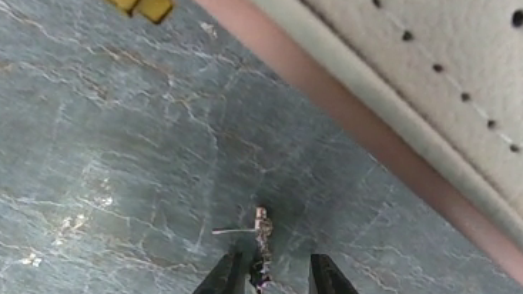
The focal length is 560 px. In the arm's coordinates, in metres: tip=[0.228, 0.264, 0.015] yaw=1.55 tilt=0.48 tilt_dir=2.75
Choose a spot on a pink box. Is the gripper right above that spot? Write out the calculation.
Pink box: at (429, 184)
Where the gripper would land: (273, 257)
Gap right in the picture ~ 0.003 m
Gap up in the picture ~ 0.057 m
Picture right, in the arm's axes = (cos(yaw), sin(yaw)) = (cos(1.55), sin(1.55)) = (0.021, 1.000)
Picture up, in the arm's axes = (-sin(yaw), cos(yaw)) = (-1.000, 0.021)
Move = gap right * picture right + gap up * picture up = 0.003 * (0.021, 1.000) + 0.057 * (-1.000, 0.021) = (-0.057, 0.004) m
New position = tip + move = (0.228, 0.264) + (-0.057, 0.004) = (0.171, 0.268) m
Distance to move = sqrt((-0.057)**2 + 0.004**2) = 0.057 m
Lined up (within 0.02 m)? 0.057 >= 0.02, so no
